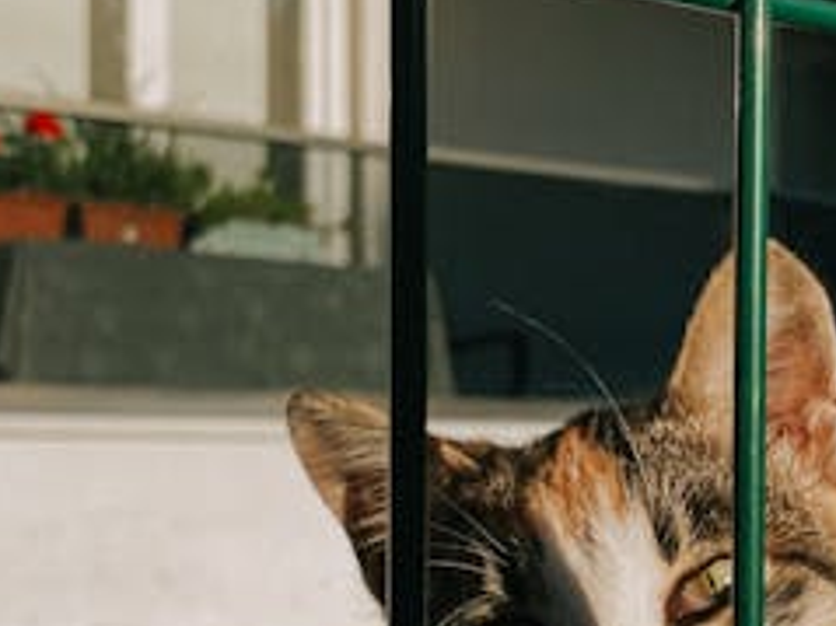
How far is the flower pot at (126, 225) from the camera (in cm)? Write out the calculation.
Edges: (79, 221), (185, 230)
Actual size ~ 36.5 cm
Apparent size = sqrt((185 - 79)**2 + (230 - 221)**2) = 106 px
Focal length ~ 1750 px
Depth = focal length * actual size / apparent size = 1750 * 36.5 / 106 = 602.6 cm
